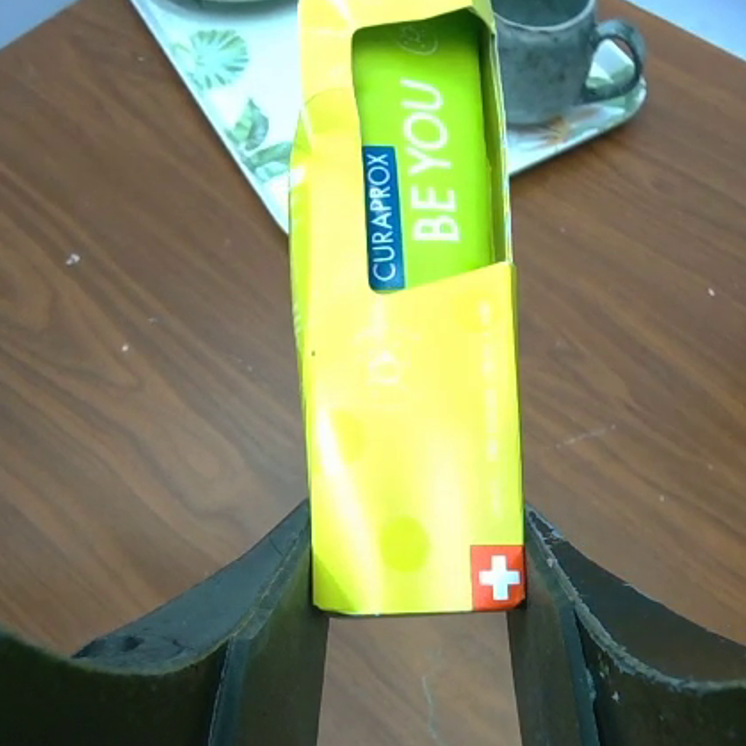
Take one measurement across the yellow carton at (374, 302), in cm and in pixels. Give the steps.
Physical size: about 4.2 cm
Edge pixels: (292, 306), (514, 296)
Apparent size = sqrt((514 - 292)^2 + (306 - 296)^2) = 222 px
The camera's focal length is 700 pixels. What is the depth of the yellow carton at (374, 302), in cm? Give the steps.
Depth = focal length * physical size / apparent size = 700 * 4.2 / 222 = 13.2 cm
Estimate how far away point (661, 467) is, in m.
0.424
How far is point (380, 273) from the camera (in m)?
0.134
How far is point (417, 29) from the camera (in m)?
0.150
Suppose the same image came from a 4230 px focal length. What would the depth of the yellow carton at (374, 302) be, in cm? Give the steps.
Depth = focal length * physical size / apparent size = 4230 * 4.2 / 222 = 80.0 cm
